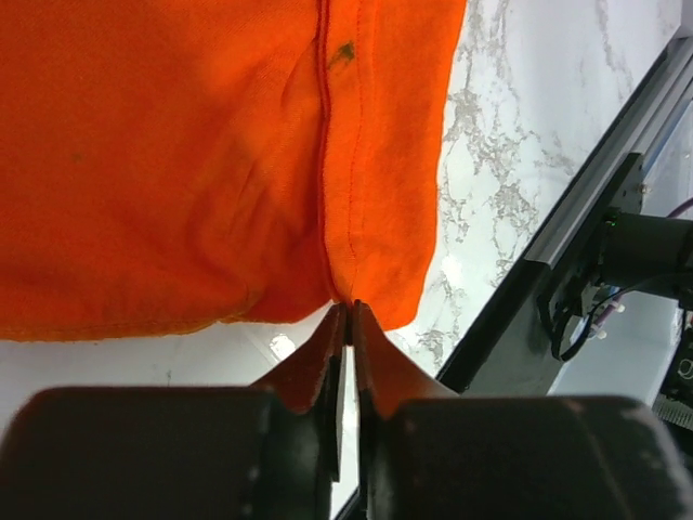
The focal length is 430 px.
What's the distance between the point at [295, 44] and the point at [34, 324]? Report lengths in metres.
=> Roughly 0.110 m.
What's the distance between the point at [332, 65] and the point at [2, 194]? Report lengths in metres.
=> Roughly 0.102 m.
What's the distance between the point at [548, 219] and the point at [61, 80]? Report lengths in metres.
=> Roughly 0.300 m.
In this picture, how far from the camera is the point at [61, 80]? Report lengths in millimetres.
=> Roughly 98 mm.
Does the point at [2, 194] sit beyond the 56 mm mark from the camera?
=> Yep.
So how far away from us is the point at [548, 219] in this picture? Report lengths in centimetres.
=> Roughly 31.0 cm.
